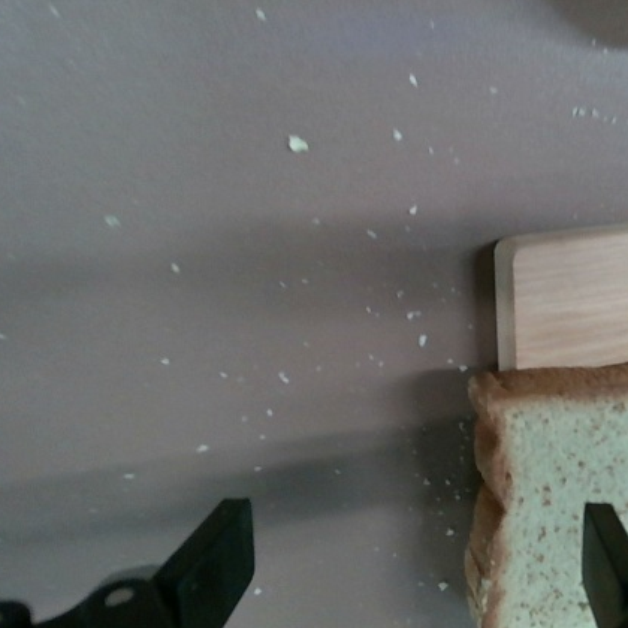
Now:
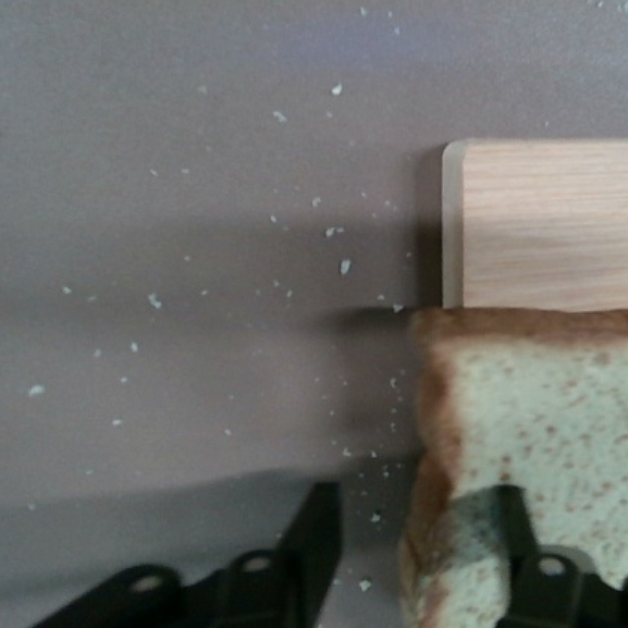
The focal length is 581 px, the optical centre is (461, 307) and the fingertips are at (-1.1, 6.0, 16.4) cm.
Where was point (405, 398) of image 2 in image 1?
[470, 438]
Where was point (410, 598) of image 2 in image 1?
[475, 597]
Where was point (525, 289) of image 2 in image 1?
[564, 351]
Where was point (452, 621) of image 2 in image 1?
[509, 614]
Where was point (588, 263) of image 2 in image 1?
[613, 327]
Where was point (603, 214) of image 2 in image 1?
[623, 288]
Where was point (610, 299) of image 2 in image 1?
out of view
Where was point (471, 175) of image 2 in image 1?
[519, 270]
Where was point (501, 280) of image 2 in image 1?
[546, 346]
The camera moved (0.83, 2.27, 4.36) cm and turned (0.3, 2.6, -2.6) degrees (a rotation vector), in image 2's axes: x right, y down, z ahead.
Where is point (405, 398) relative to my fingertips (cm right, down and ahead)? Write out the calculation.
Match in image 1: (470, 438)
Lens distortion: small
Without the rotation = (470, 438) rotated by (-0.3, -2.6, 2.6) degrees = (438, 441)
Disparity in y = 441 − 398 = 43 px
Pixels from centre = 441 − 307 = 134 px
Depth = (focal length × move down − pixels from centre × move ahead) ÷ disparity = (581 × 2.27 − 134 × 4.36) ÷ 43 = (1318.87 − 584.24) ÷ 43 = 734.63 ÷ 43 = 17.1 cm
Right of the camera = (x − centre x) × depth ÷ focal length = (405 − 461) × 17.1 ÷ 581 = -1.6 cm
Down from the camera = (y − centre y) × depth ÷ focal length = (398 − 307) × 17.1 ÷ 581 = 2.7 cm
Offset = (right, down, depth) − fingertips = (-1.6, 2.7, 17.1) − (-1.1, 6.0, 16.4) = (-0.5, -3.3, 0.7) cm
If I closed now, would that point be between the fingertips? no
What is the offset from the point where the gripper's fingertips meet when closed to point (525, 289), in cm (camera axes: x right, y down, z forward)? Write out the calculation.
Match in image 1: (564, 351)
Lens distortion: small
Without the rotation = (564, 351) rotated by (-0.3, -2.6, 2.6) degrees = (535, 358)
Disparity in y = 358 − 289 = 69 px
Pixels from centre = 358 − 307 = 51 px
Depth = (focal length × move down − pixels from centre × move ahead) ÷ disparity = (581 × 2.27 − 51 × 4.36) ÷ 69 = (1318.87 − 222.36) ÷ 69 = 1096.51 ÷ 69 = 15.9 cm
Right of the camera = (x − centre x) × depth ÷ focal length = (525 − 461) × 15.9 ÷ 581 = 1.8 cm
Down from the camera = (y − centre y) × depth ÷ focal length = (289 − 307) × 15.9 ÷ 581 = -0.5 cm
Offset = (right, down, depth) − fingertips = (1.8, -0.5, 15.9) − (-1.1, 6.0, 16.4) = (2.9, -6.5, -0.5) cm
If I closed now, would that point be between the fingertips? no
